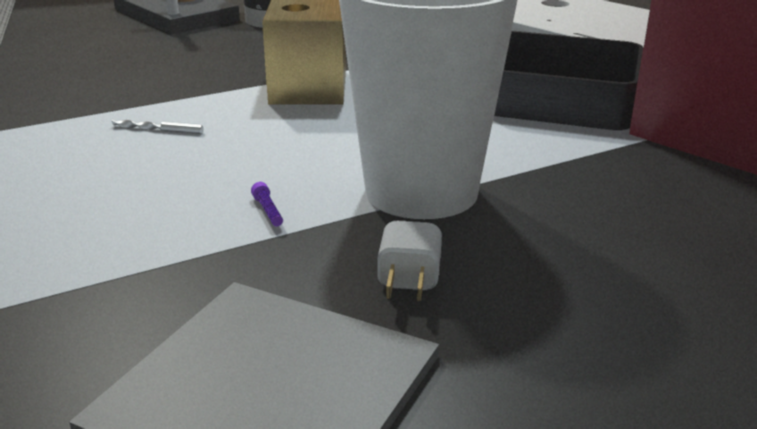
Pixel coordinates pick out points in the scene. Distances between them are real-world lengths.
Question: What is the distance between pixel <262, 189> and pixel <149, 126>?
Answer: Roughly 5 in

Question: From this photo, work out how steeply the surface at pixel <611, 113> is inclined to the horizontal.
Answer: Roughly 90°

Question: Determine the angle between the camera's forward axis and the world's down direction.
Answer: Roughly 61°

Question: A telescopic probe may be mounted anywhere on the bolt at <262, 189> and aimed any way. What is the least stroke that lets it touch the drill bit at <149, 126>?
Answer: Roughly 4 in

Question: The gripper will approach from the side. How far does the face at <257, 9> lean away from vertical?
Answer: Roughly 1°

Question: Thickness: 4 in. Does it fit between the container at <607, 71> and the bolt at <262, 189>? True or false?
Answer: True

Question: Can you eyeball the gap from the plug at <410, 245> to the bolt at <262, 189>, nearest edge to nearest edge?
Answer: Roughly 2 in

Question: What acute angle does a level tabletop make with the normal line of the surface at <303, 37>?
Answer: Roughly 0°

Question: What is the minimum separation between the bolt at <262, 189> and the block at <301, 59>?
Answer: Roughly 5 in

